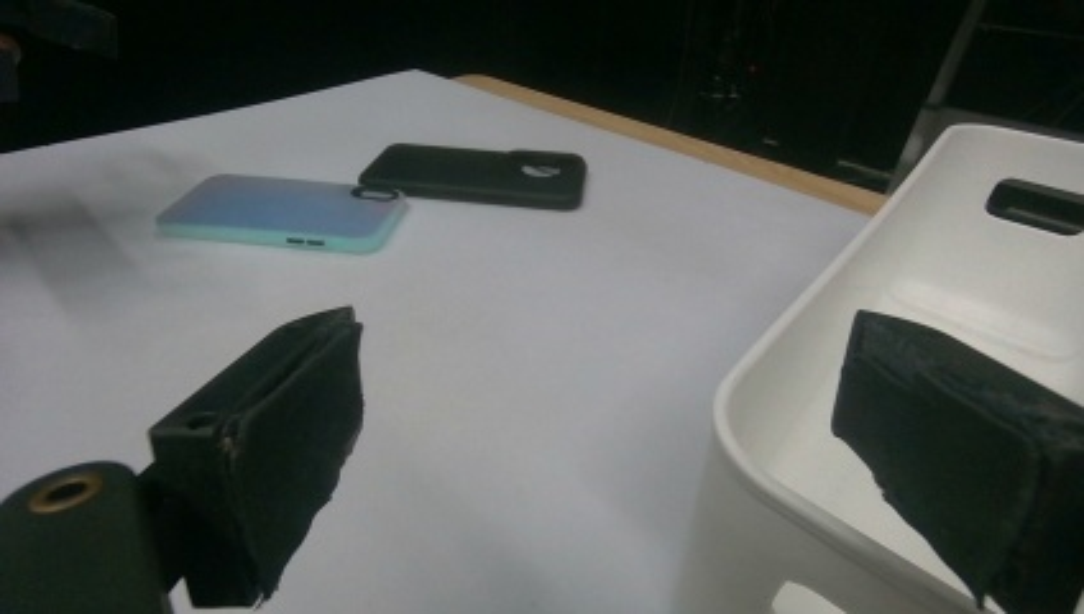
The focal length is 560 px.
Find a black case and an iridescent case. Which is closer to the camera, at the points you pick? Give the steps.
Black case: pixel (474, 175), depth ≈ 41.2 cm
Iridescent case: pixel (282, 213), depth ≈ 36.0 cm
Depths: 36.0 < 41.2
Closer to the camera: iridescent case
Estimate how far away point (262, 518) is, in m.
0.062
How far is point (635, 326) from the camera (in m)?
0.290
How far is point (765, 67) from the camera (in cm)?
186.8
